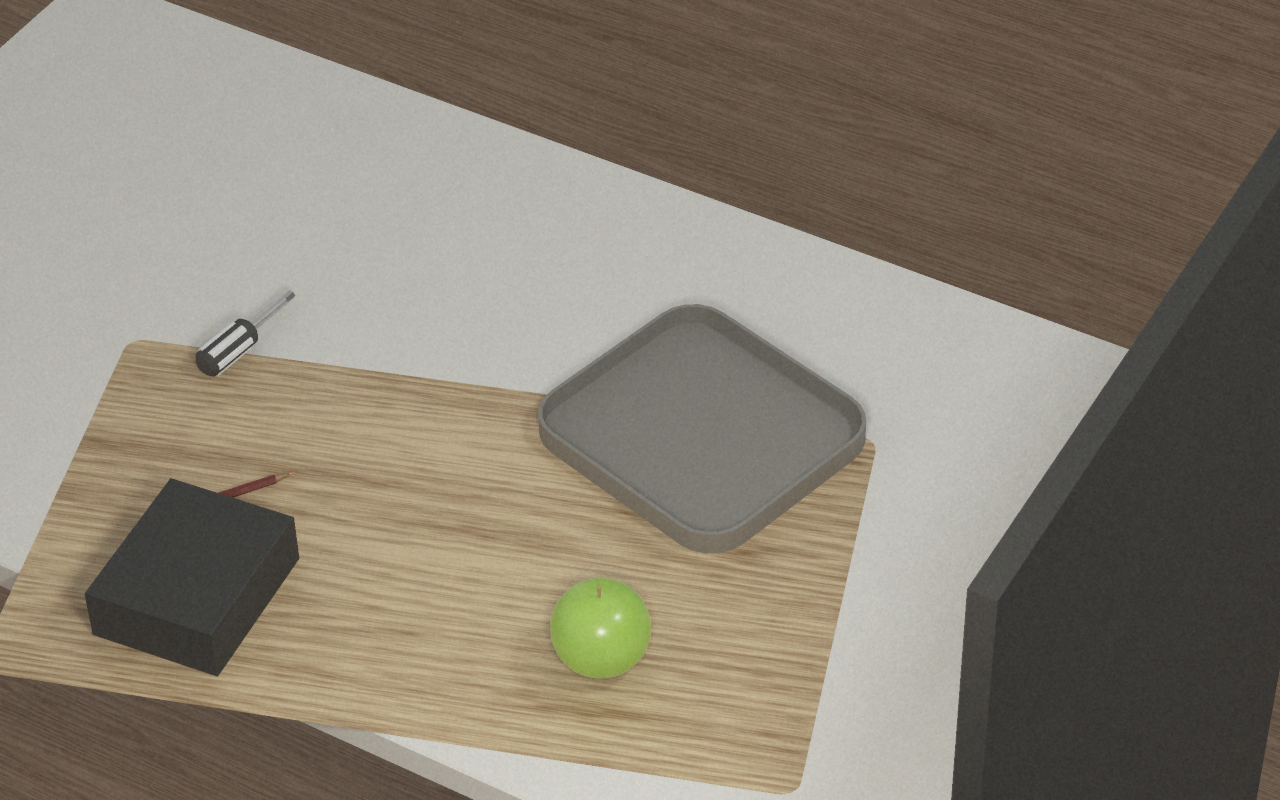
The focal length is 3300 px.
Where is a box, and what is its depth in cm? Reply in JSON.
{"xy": [192, 576], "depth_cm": 245.9}
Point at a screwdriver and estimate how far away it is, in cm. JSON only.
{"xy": [235, 340], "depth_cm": 267.8}
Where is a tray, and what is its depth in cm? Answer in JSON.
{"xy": [702, 427], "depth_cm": 262.4}
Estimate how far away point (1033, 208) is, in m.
3.81
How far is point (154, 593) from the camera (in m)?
2.45
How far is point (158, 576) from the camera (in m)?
2.46
